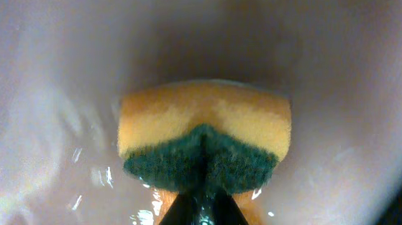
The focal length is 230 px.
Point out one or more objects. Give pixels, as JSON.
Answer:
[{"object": "sponge", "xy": [204, 131]}]

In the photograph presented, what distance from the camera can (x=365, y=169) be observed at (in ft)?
0.317

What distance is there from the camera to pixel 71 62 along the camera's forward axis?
8.2 cm

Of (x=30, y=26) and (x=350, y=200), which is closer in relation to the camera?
(x=30, y=26)

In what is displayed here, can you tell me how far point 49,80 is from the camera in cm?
8.4

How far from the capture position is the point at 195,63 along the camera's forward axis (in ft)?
0.270

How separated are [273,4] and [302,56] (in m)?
0.021

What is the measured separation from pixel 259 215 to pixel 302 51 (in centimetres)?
7.3

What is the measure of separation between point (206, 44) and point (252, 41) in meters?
0.016

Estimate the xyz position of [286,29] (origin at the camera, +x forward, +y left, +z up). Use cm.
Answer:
(7.8, -2.9, 2.8)

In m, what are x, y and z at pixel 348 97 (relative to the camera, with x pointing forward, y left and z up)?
(0.086, -0.055, 0.006)

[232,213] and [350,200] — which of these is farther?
[350,200]

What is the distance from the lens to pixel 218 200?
77 millimetres

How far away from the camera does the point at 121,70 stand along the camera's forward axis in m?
0.083

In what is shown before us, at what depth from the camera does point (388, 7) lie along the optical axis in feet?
0.250

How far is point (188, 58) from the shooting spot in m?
0.082

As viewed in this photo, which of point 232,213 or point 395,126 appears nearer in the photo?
point 232,213
